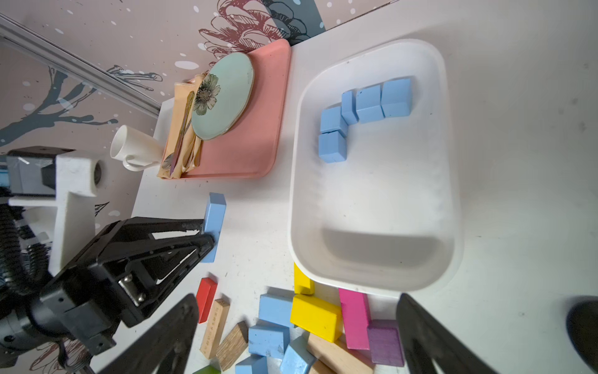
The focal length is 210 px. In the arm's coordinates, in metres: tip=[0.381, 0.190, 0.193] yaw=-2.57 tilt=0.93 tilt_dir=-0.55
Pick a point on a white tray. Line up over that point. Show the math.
White tray: at (374, 222)
Going straight down, the gripper lands at: (363, 285)
Error right in the image: about 0.005 m
Error up in the image: about 0.062 m
Image right, in the arm's axes = (cos(yaw), sin(yaw)) = (cos(-2.57), sin(-2.57)) = (-0.841, -0.541)
Image up, in the arm's axes = (-sin(yaw), cos(yaw)) = (0.541, -0.841)
Move = error right * image right + error up * image up = 0.005 * (-0.841, -0.541) + 0.062 * (0.541, -0.841) = (0.029, -0.055) m
Target = tip + move = (0.381, 0.190) + (0.029, -0.055) = (0.410, 0.135) m
Distance to move = sqrt(0.029^2 + (-0.055)^2) = 0.062 m
Lined up before moving (within 0.02 m)? 0.062 >= 0.02, so no
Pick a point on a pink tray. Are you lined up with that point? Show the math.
Pink tray: at (239, 155)
Going straight down, the gripper lands at: (363, 285)
Error right in the image: about -0.235 m
Error up in the image: about 0.206 m
Image right, in the arm's axes = (cos(yaw), sin(yaw)) = (cos(-2.57), sin(-2.57)) = (-0.841, -0.541)
Image up, in the arm's axes = (-sin(yaw), cos(yaw)) = (0.541, -0.841)
Move = error right * image right + error up * image up = -0.235 * (-0.841, -0.541) + 0.206 * (0.541, -0.841) = (0.309, -0.046) m
Target = tip + move = (0.381, 0.190) + (0.309, -0.046) = (0.690, 0.144) m
Distance to move = sqrt(0.309^2 + (-0.046)^2) = 0.312 m
Lined up (within 0.02 m)? 0.312 >= 0.02, so no
